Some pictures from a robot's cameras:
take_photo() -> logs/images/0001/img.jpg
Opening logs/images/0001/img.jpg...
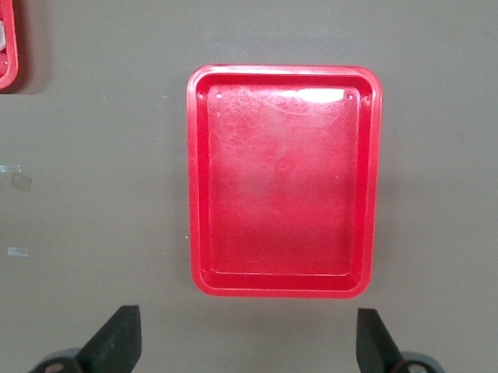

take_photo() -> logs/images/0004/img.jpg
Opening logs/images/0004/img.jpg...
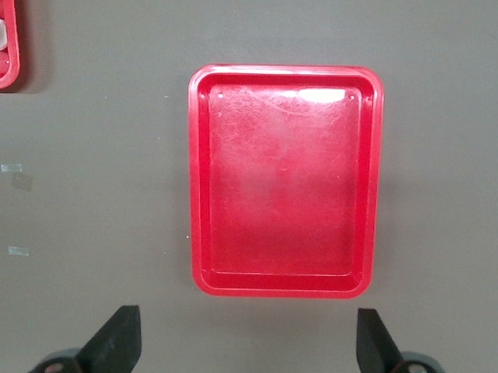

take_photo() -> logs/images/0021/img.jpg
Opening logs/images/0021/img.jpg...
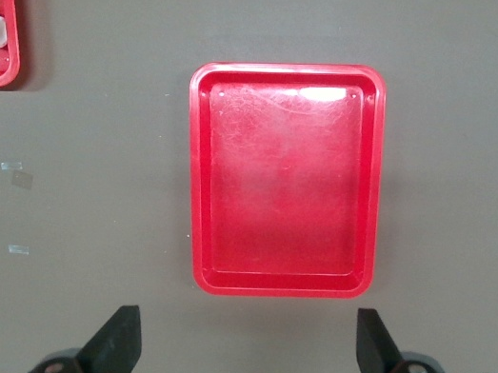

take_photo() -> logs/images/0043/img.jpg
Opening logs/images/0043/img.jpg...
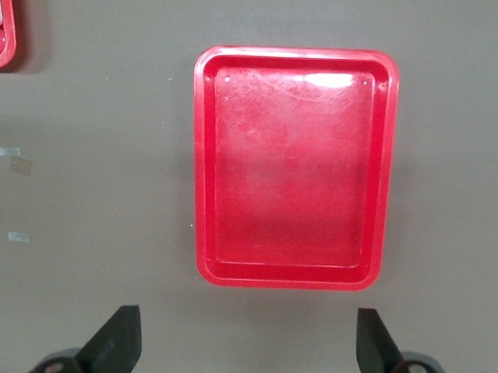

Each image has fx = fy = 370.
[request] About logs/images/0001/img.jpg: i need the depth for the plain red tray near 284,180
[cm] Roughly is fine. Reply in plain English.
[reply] Roughly 54 centimetres.
